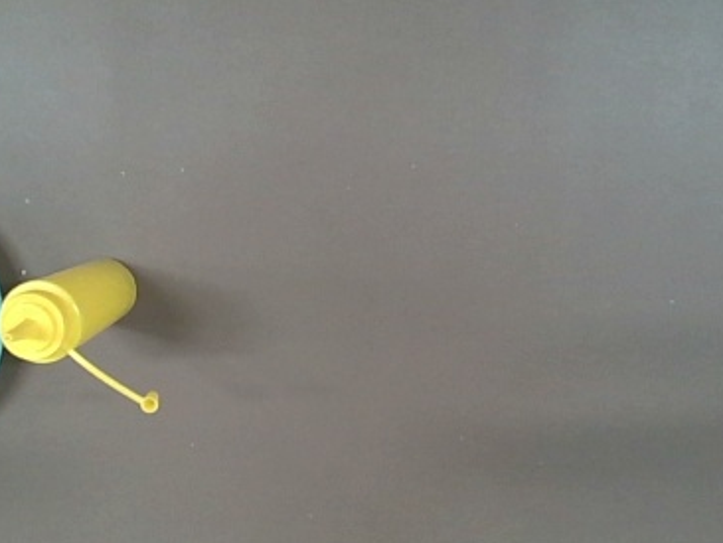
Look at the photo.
depth at the spot at (718,370) (centimeters):
58.6
camera depth of the spot at (512,310) (centimeters):
57.2
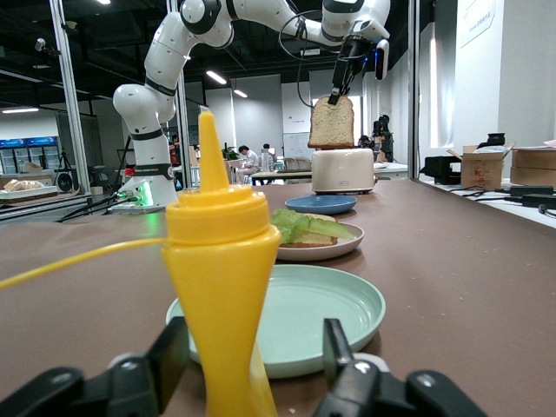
depth at the spot at (135,97) (centimeters):
100.2
camera depth of the spot at (194,262) (centimeters):
10.9
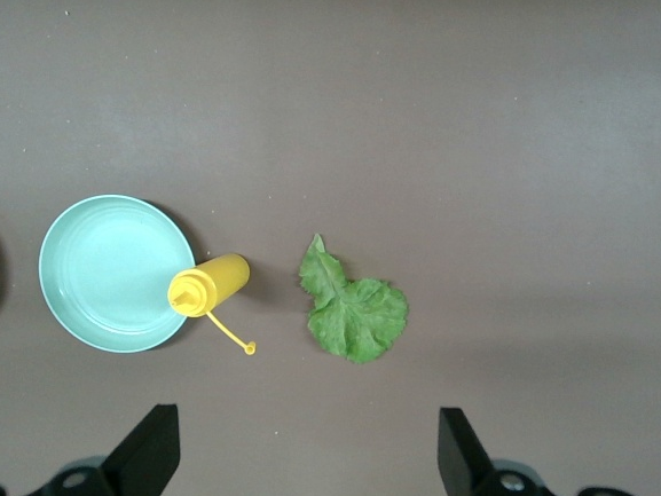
depth at the spot at (639,403) (centimeters):
55.4
camera depth of the spot at (347,60) (centimeters):
52.7
